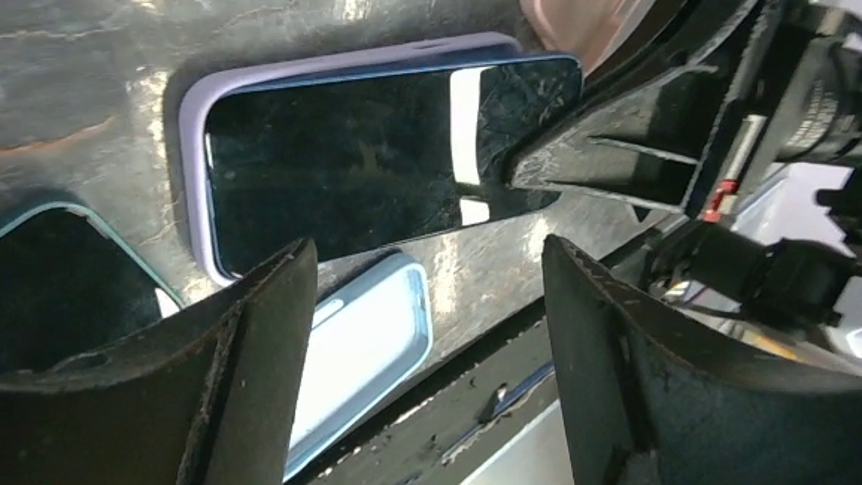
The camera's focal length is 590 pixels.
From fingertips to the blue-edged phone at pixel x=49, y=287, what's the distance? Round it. About 11 cm.
